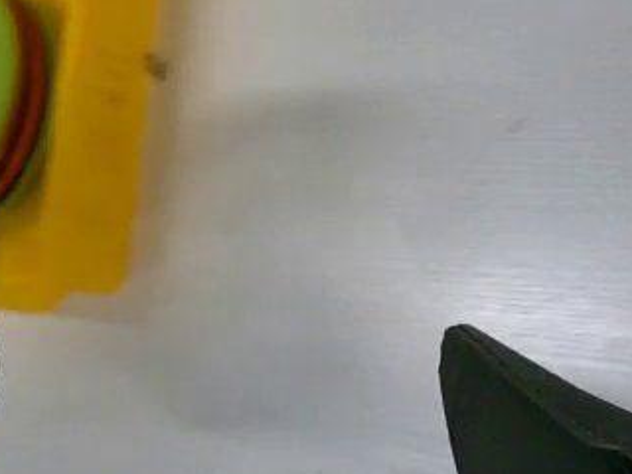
depth of the point at <585, 192> - 283 mm
closer to camera (the point at <66, 342> vs the point at <431, 275>) - the point at <431, 275>
the point at <139, 42>/the point at <376, 127> closer to camera - the point at <376, 127>
dist the point at <376, 127> to the point at <139, 42> - 146 mm
the point at <490, 62> camera depth - 308 mm
